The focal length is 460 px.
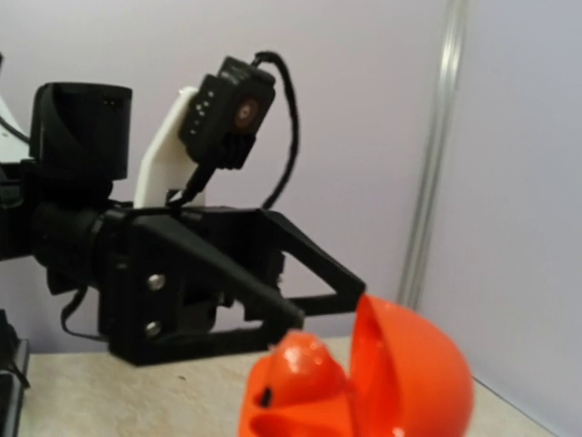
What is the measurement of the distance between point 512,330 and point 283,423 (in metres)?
0.783

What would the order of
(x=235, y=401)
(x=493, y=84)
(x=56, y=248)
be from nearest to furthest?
(x=56, y=248) → (x=235, y=401) → (x=493, y=84)

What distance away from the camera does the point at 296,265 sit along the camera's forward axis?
0.858 meters

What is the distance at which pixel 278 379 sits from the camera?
0.084 metres

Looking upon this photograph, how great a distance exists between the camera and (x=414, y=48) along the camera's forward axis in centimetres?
85.3

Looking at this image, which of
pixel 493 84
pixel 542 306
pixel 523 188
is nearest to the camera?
pixel 542 306

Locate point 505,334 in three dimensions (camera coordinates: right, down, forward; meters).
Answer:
(0.380, 0.201, 0.750)

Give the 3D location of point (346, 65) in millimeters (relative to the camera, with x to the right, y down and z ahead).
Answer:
(108, -274, 802)

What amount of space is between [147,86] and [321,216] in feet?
1.256

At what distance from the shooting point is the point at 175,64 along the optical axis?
0.681 metres

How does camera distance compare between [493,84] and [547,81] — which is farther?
[493,84]

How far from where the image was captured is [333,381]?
8.3cm

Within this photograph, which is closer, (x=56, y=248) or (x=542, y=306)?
(x=56, y=248)

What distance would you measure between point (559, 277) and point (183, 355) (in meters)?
0.663

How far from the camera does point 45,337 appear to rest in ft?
2.281

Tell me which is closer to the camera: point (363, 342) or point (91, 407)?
point (363, 342)

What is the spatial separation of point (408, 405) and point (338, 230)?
0.818 meters

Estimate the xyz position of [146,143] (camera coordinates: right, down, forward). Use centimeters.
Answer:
(-21.5, -11.6, 69.3)

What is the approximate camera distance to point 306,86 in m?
0.780

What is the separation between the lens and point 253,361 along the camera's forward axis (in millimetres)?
737

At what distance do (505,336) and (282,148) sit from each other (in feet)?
1.661

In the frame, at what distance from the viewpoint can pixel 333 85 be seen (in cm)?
80.0

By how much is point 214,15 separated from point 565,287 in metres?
0.690
